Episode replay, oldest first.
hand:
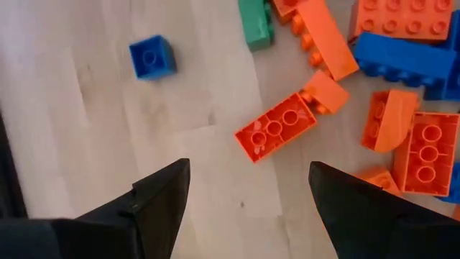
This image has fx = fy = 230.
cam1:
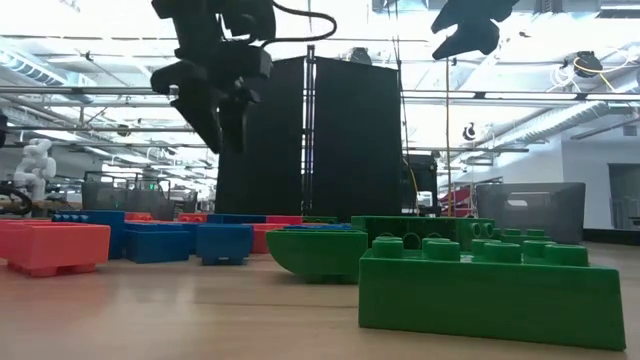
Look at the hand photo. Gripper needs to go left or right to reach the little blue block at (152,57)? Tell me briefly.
To reach the little blue block at (152,57), the hand has to go left.

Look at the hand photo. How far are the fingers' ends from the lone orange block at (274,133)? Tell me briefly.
From the end effector fingertips to the lone orange block at (274,133) it is 93 millimetres.

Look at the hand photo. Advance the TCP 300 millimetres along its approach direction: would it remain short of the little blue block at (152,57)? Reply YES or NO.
NO

